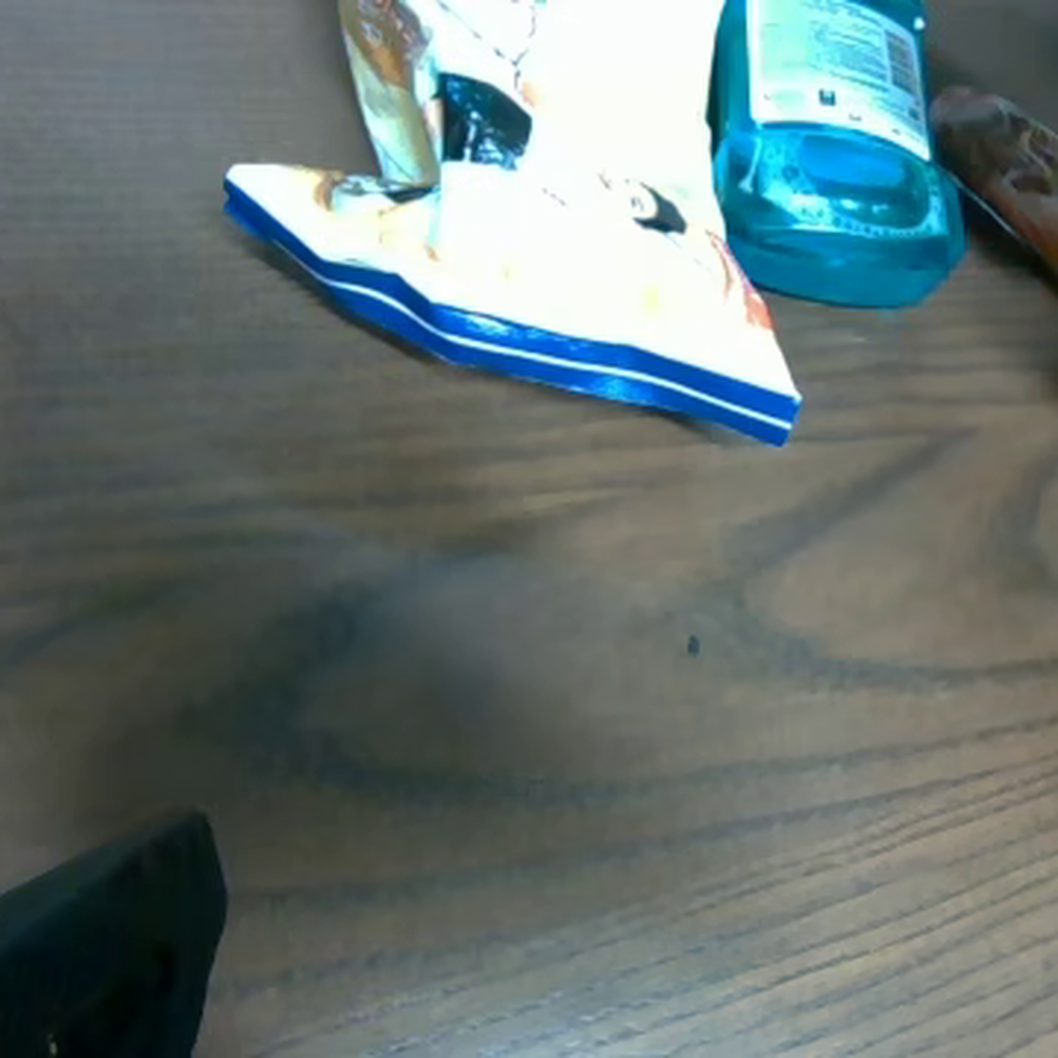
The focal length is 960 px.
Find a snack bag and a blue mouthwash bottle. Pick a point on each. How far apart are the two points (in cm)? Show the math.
Snack bag: at (524, 251), depth ≈ 21.6 cm
Blue mouthwash bottle: at (836, 195), depth ≈ 26.7 cm
Gap across the image ≈ 8.5 cm
Depth gap = 26.7 − 21.6 = 5.1 cm
Distance = √(gap across the image² + depth gap²) = √(8.5² + 5.1²) = 9.9 cm
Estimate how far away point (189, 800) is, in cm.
19.3
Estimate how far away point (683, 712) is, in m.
0.231
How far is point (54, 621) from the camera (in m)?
0.197
